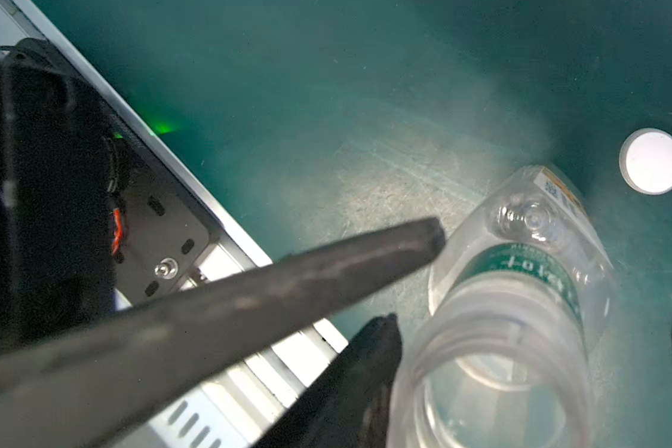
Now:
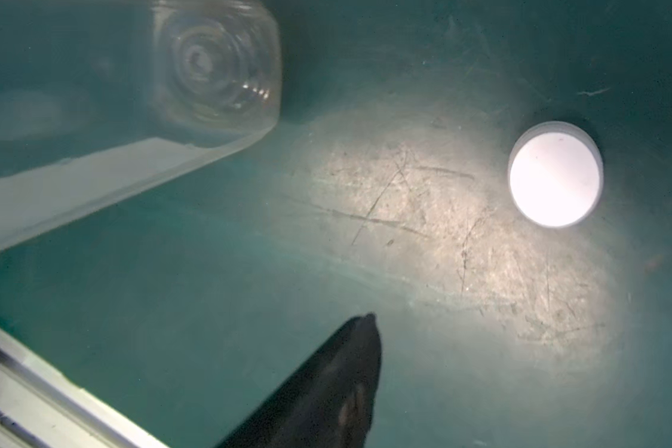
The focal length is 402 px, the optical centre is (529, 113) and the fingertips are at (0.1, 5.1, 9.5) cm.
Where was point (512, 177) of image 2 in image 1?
[628, 154]
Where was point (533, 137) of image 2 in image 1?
[643, 133]
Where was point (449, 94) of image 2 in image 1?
[590, 99]
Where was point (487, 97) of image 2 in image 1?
[613, 106]
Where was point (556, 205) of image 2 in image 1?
[652, 179]
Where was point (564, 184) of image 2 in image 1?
[659, 165]
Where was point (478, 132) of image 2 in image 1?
[605, 126]
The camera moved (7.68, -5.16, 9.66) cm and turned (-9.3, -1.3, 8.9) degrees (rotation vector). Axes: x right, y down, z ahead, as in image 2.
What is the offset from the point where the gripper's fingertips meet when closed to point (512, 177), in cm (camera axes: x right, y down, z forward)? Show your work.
In image 1: (628, 154)
Lens distortion: small
Without the rotation = (628, 154) rotated by (9.3, 1.3, -8.9) degrees = (638, 72)
Shift in x = 638 - 512 = 126 px
Pixels from centre = 638 - 529 = 109 px
Depth = (focal length * move right - pixels from centre * move ahead) / shift = (402 * 7.68 - 109 * 9.66) / 126 = (3087.36 - 1052.94) / 126 = 2034.42 / 126 = 16.1 cm
Right of the camera ~ -0.7 cm
Down from the camera ~ 2.4 cm
Offset = (right, down, depth) - fingertips = (-0.7, 2.4, 16.1) - (0.1, 5.1, 9.5) = (-0.8, -2.7, 6.6) cm
Would the fingertips close on that exact spot? no
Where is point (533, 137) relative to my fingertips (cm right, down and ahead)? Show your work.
In image 1: (643, 133)
Lens distortion: small
Without the rotation = (643, 133) rotated by (9.3, 1.3, -8.9) degrees = (651, 49)
Shift in x = 651 - 533 = 118 px
Pixels from centre = 651 - 529 = 122 px
Depth = (focal length * move right - pixels from centre * move ahead) / shift = (402 * 7.68 - 122 * 9.66) / 118 = (3087.36 - 1178.52) / 118 = 1908.84 / 118 = 16.2 cm
Right of the camera = (x - centre x) * depth / focal length = (533 - 529) * 16.2 / 402 = 0.2 cm
Down from the camera = (y - centre y) * depth / focal length = (137 - 113) * 16.2 / 402 = 1.0 cm
Offset = (right, down, depth) - fingertips = (0.2, 1.0, 16.2) - (0.1, 5.1, 9.5) = (0.1, -4.1, 6.7) cm
Would the fingertips close on that exact spot? no
